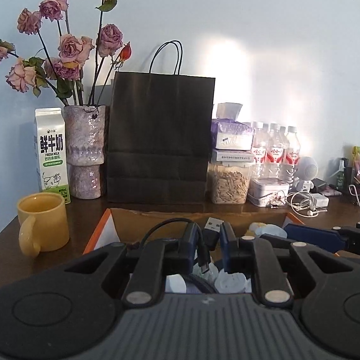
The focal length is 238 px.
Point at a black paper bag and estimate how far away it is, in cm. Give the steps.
Pixel: (159, 139)
Endpoints: (110, 118), (210, 125)
Size in pixels = √((210 − 110)² + (125 − 118)²) = 100 px
Real size ≈ 24.5 cm
Depth = focal length × real size / size in pixels = 238 × 24.5 / 100 = 58.3 cm
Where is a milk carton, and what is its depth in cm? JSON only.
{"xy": [51, 153], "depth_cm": 45.4}
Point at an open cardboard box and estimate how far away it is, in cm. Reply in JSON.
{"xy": [115, 222], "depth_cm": 37.3}
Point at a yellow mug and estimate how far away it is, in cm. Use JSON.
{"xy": [44, 223], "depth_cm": 30.5}
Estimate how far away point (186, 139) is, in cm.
57.3
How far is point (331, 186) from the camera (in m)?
0.815
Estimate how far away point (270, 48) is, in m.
0.667
